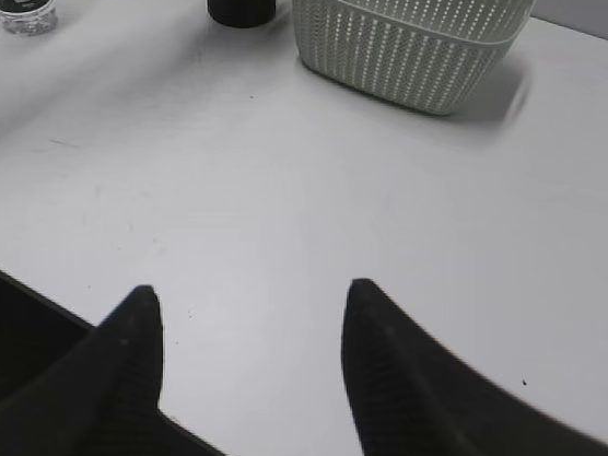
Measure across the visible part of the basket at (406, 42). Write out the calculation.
True span: about 19.2 cm
Opposite edges: (296, 43), (513, 43)
Span in pixels = 513 - 296 = 217 px
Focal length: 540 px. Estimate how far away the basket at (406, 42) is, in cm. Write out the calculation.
Depth = focal length * true span / span in pixels = 540 * 19.2 / 217 = 47.8 cm
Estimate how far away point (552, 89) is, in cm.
52.6
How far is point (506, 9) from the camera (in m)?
0.505
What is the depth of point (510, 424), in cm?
6.9
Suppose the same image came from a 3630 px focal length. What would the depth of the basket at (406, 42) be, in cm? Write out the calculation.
Depth = focal length * true span / span in pixels = 3630 * 19.2 / 217 = 321.2 cm
